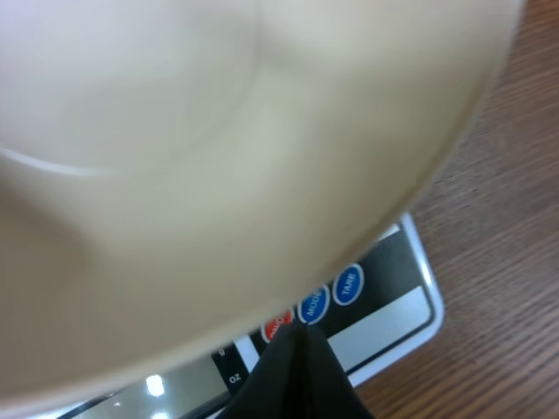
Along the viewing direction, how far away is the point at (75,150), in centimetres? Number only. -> 11.0
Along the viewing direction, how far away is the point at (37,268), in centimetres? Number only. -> 8.1
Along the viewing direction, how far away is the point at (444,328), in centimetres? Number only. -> 16.2
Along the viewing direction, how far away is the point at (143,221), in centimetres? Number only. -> 9.8
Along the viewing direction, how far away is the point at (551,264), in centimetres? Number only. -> 17.4
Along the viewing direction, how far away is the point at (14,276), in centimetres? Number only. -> 7.7
